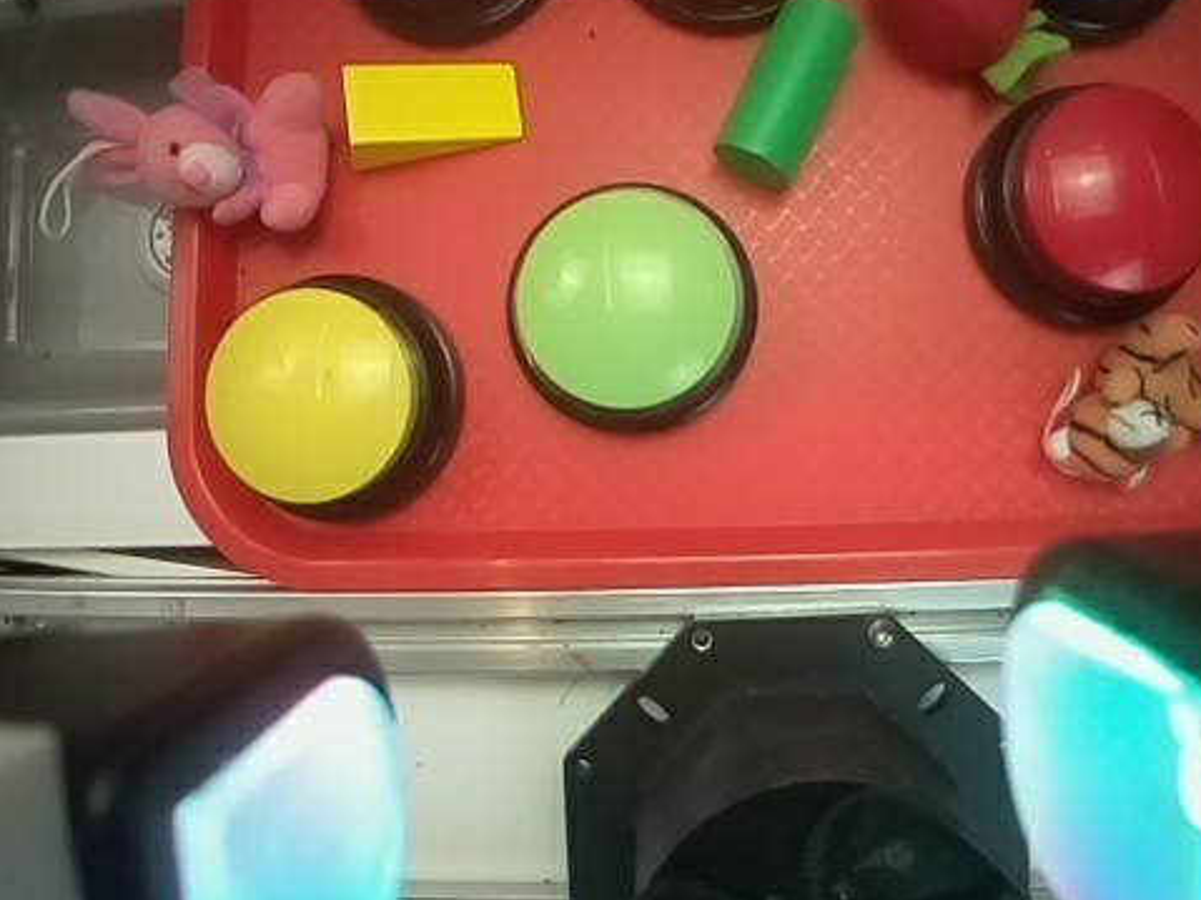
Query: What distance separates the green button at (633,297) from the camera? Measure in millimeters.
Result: roughly 265 millimeters
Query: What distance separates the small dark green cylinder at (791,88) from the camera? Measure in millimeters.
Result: roughly 277 millimeters
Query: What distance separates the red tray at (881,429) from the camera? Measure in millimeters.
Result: roughly 297 millimeters
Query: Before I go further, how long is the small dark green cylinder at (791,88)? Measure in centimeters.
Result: roughly 6.6 centimeters
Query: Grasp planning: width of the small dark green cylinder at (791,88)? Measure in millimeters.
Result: roughly 29 millimeters
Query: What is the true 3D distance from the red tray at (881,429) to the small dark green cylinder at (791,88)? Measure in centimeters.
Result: roughly 12.2 centimeters
